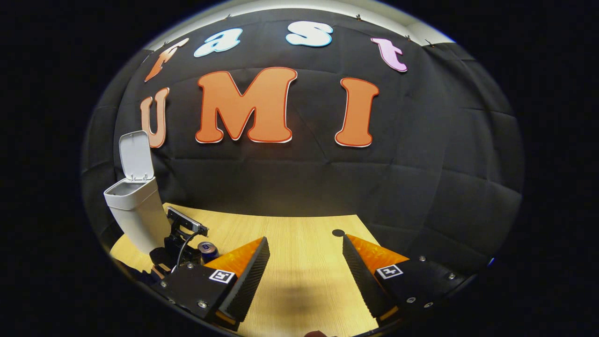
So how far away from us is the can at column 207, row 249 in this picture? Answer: Its depth is about 327 mm.
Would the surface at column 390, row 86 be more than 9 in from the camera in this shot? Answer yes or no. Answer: Yes
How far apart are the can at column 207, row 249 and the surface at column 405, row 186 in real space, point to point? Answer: Just about 917 mm.
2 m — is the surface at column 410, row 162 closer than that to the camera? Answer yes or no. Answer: Yes
